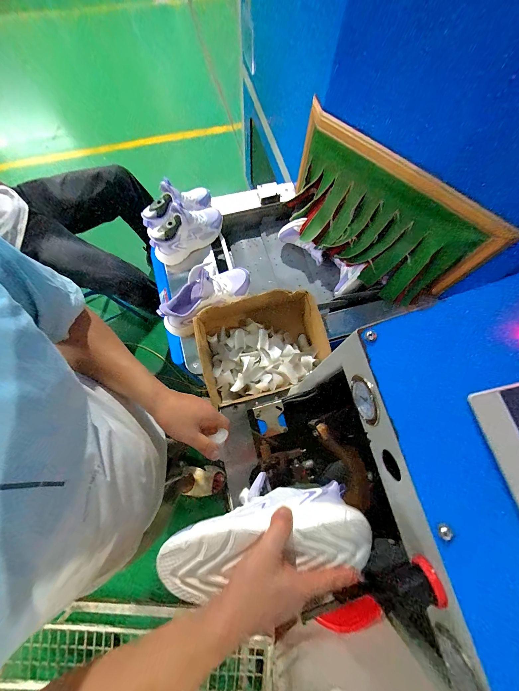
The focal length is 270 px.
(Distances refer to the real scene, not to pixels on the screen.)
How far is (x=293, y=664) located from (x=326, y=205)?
1.46m

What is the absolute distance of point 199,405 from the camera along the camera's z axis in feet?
1.43

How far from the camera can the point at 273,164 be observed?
1.14m

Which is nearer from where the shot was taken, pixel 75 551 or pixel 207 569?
pixel 75 551

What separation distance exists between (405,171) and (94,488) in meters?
0.84

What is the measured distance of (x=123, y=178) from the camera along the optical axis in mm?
1241

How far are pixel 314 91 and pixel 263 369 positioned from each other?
0.75 m

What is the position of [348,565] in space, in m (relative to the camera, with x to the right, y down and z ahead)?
(0.114, 0.281, 0.340)

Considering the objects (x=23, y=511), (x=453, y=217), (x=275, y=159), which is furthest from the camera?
(x=275, y=159)

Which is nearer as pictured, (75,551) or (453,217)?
(75,551)

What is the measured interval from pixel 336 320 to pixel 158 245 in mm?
574

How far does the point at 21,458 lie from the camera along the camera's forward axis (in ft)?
0.76

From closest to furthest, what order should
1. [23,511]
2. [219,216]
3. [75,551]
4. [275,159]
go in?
[23,511] → [75,551] → [219,216] → [275,159]

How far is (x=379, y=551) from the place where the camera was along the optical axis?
1.439 ft

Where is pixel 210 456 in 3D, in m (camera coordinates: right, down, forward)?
(-0.077, 0.174, 0.416)

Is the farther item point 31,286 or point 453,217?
point 453,217

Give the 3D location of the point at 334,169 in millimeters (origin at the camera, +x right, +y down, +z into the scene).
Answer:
(211, -495, 744)

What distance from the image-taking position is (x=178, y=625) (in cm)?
30.1

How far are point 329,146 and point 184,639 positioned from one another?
986mm

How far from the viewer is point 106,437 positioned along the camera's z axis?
339 millimetres

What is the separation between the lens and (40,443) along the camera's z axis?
0.25 metres

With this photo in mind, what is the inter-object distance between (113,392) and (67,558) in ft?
0.71

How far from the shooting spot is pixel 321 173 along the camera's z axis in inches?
31.40
